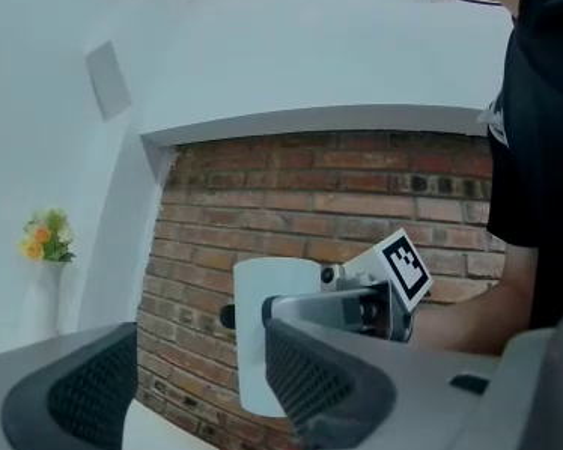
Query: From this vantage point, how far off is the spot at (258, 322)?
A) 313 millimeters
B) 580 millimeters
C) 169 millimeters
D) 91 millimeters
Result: C
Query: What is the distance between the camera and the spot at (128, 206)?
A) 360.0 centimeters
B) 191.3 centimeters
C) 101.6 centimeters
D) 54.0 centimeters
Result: D
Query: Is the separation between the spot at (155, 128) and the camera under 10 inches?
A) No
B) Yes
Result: A
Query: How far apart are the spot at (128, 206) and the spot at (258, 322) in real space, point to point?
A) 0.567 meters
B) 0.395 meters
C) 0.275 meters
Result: A
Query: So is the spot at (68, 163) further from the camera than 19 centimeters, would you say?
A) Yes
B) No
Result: A
